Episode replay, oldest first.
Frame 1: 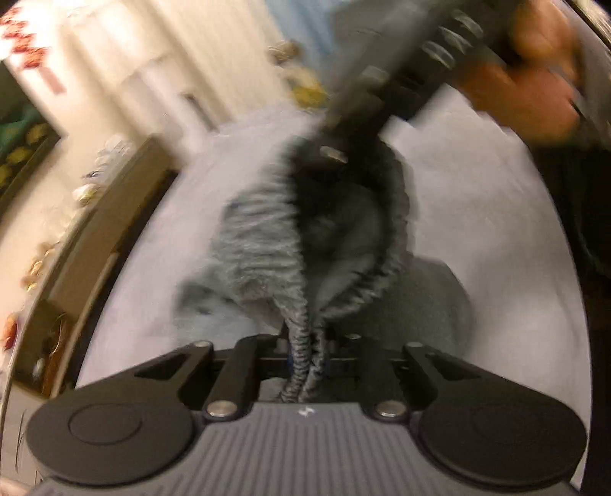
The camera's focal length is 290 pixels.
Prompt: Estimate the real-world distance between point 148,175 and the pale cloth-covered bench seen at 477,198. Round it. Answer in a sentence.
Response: The distance from point 148,175 to the pale cloth-covered bench seen at 477,198 is 67 inches.

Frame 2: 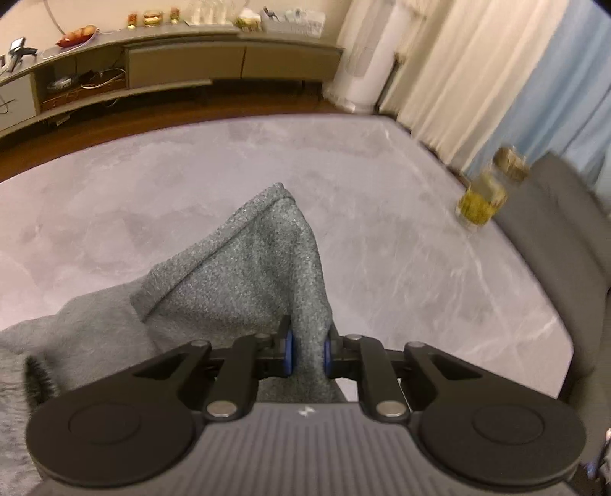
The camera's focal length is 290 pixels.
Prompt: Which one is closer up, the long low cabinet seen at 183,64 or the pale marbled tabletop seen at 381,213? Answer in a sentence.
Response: Comparing how far the long low cabinet seen at 183,64 and the pale marbled tabletop seen at 381,213 are from the camera, the nearer is the pale marbled tabletop.

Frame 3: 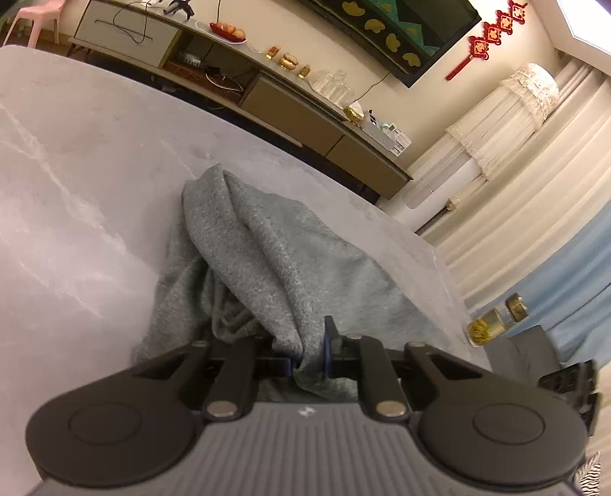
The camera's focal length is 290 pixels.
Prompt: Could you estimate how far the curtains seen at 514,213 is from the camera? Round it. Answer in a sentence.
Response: The curtains seen at 514,213 appear at a camera distance of 62 inches.

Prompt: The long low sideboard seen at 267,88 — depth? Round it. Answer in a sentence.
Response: Relative to the camera, the long low sideboard seen at 267,88 sits at a depth of 48 inches.

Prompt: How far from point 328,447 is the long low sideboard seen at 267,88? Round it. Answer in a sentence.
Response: distance from the long low sideboard seen at 267,88 to point 328,447 is roughly 58 inches

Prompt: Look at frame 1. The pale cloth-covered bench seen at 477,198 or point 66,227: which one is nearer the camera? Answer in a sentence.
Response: Between point 66,227 and the pale cloth-covered bench seen at 477,198, the nearer to the camera turns out to be the pale cloth-covered bench seen at 477,198.

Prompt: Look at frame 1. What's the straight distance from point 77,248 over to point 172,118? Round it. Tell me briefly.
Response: Straight-line distance, point 77,248 to point 172,118: 39 inches.

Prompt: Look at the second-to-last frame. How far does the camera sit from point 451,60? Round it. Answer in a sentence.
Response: The z-distance from the camera to point 451,60 is 49 inches.

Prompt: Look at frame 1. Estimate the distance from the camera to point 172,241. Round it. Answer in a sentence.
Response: The depth of point 172,241 is 16 inches.

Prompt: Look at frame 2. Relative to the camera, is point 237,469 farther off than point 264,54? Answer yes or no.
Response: no

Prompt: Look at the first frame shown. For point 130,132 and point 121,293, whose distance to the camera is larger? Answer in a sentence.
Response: When point 130,132 and point 121,293 are compared by camera distance, the farther is point 130,132.

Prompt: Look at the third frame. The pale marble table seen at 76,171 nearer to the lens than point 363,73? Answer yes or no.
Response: yes

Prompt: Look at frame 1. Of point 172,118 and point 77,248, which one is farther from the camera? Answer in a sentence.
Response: In terms of distance to the camera, between point 77,248 and point 172,118 the larger belongs to point 172,118.

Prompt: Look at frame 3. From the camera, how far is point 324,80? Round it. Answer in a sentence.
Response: Point 324,80 appears at a camera distance of 55 inches.

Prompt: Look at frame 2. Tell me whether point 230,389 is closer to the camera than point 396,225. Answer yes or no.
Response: yes

